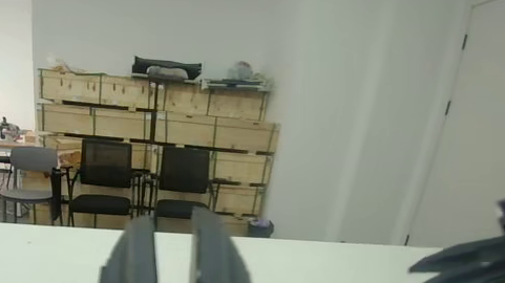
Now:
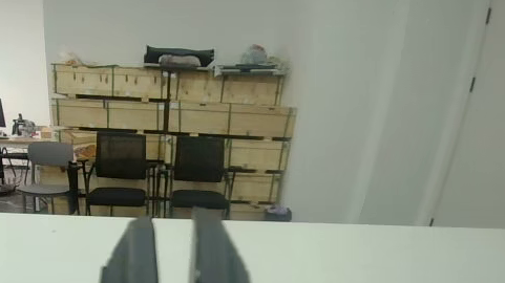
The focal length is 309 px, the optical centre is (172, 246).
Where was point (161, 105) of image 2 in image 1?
[148, 115]
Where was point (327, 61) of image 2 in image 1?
[309, 80]
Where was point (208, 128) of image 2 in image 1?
[194, 140]
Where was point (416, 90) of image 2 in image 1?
[393, 111]
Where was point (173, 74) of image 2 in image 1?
[161, 86]
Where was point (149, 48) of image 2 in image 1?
[137, 59]
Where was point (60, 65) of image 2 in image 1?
[47, 71]
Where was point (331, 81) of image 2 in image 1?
[313, 99]
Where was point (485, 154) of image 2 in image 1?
[458, 174]
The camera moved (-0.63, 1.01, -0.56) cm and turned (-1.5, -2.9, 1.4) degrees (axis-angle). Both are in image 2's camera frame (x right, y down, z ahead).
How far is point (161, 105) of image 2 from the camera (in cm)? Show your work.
In image 1: (148, 115)
Lens distortion: small
Corrected for the turn = (148, 115) rotated by (1.5, 2.9, -1.4) degrees = (160, 106)
Parallax in x = 160 − 161 = -1 px, too small to triangulate
Estimated depth ≈ 272.6 cm
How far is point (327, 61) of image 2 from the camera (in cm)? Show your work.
In image 1: (309, 80)
Lens distortion: small
Corrected for the turn = (309, 80) rotated by (1.5, 2.9, -1.4) degrees = (326, 62)
Parallax in x = 326 − 327 = -1 px, too small to triangulate
Estimated depth ≈ 257.2 cm
